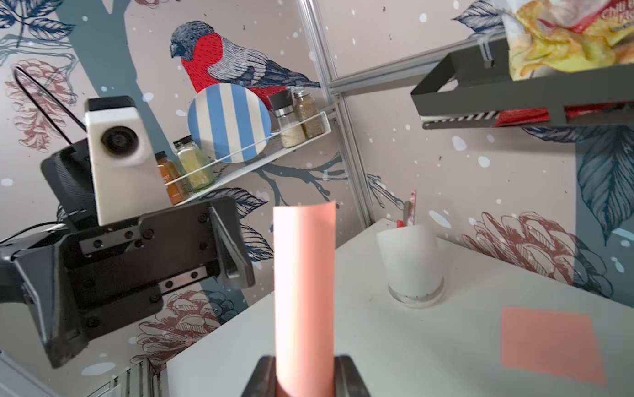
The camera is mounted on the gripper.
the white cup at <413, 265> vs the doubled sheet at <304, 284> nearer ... the doubled sheet
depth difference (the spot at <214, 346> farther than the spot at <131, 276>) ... 50 cm
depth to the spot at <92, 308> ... 21 cm
